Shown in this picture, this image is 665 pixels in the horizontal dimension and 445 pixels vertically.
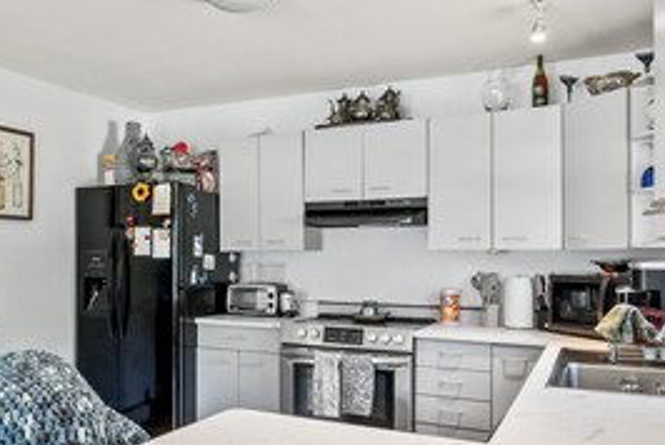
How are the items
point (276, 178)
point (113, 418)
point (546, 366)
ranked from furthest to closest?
point (276, 178) > point (546, 366) > point (113, 418)

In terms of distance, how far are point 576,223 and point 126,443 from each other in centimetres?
287

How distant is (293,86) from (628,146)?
1943mm

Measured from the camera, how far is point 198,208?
4442mm

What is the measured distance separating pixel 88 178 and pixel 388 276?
6.86ft

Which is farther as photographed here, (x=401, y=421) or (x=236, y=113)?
(x=236, y=113)

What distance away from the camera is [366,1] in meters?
3.11

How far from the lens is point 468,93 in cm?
445

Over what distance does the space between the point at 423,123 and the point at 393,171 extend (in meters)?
0.32

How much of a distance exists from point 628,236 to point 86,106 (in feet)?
10.8

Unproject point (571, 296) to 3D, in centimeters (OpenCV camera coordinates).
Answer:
(126, 42, 412)

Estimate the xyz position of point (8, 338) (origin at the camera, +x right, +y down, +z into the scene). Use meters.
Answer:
(-1.89, 0.68, 3.75)

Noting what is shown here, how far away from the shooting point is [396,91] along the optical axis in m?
4.57

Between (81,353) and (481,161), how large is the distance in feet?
8.77

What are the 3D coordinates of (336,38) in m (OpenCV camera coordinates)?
(-0.01, -0.92, 3.62)

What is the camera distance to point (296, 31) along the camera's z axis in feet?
11.4

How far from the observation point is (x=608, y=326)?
9.78 feet

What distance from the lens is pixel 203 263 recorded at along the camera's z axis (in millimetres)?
4507

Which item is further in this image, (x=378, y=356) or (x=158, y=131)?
(x=158, y=131)

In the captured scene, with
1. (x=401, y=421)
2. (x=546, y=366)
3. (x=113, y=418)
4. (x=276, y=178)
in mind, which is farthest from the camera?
(x=276, y=178)

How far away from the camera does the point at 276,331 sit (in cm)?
416

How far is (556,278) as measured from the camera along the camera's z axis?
13.6 ft
